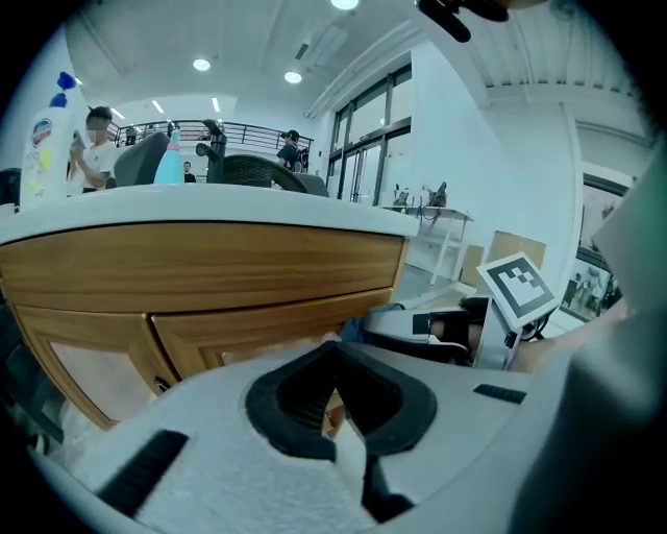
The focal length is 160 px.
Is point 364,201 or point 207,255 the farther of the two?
point 364,201

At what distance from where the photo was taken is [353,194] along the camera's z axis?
4.156 meters

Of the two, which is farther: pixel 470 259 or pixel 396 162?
pixel 396 162

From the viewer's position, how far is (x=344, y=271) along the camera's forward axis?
165 mm

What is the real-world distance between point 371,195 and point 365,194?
0.867 feet

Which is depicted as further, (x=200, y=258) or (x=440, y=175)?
(x=440, y=175)

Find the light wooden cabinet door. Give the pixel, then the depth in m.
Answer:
(250,335), 0.131 m

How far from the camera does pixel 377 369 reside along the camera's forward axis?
0.067 m

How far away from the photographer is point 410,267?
2.054m

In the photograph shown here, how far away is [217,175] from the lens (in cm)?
29.8

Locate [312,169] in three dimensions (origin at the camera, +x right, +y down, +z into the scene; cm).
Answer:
(-81.1, -359.4, 548.7)

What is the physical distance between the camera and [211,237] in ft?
0.311

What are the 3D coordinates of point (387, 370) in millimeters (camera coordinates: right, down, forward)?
(26, 53, 65)

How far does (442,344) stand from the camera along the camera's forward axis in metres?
0.107

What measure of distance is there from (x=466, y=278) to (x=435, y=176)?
1.577m

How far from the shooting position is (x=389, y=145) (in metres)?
3.004

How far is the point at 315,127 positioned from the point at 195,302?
752.6 cm

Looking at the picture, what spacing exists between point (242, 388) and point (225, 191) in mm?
115
